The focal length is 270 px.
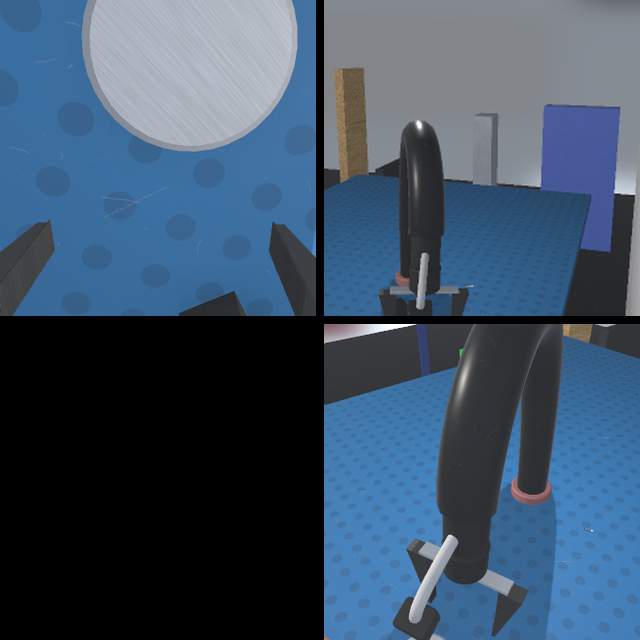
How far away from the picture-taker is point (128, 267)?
18.3 centimetres

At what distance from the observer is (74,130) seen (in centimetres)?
15.1

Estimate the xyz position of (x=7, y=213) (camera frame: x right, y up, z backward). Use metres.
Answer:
(-0.085, -0.031, -0.172)

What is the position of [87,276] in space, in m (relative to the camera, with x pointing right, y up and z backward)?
(-0.043, -0.074, -0.187)

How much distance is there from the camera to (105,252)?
0.180m

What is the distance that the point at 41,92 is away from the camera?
14.5 cm

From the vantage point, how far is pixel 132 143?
0.153 m

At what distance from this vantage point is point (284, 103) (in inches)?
5.53

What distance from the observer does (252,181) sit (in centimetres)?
15.8

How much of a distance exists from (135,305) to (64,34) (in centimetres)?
17.1

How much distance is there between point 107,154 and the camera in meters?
0.156

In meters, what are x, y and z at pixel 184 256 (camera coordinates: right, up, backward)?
(0.018, -0.062, -0.179)

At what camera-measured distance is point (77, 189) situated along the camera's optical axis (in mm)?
164
